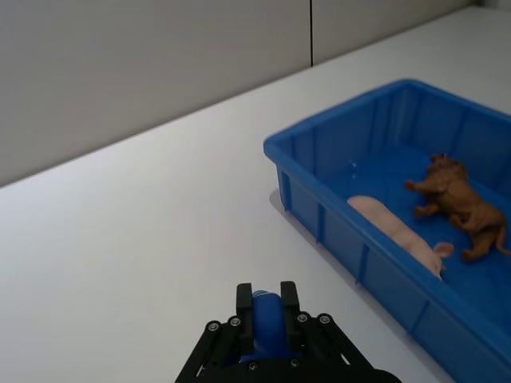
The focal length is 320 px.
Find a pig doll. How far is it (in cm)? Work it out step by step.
Pixel: (375, 211)
Endpoints: (366, 196), (442, 258)
Apparent size = sqrt((442 - 366)**2 + (258 - 196)**2) = 98 px
True size ~ 6.8 cm
Depth = focal length * true size / apparent size = 320 * 6.8 / 98 = 22.2 cm
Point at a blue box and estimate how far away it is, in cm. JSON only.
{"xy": [375, 141], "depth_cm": 32.5}
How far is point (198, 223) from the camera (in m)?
0.30
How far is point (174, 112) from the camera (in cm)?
45.2
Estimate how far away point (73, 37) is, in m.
0.35
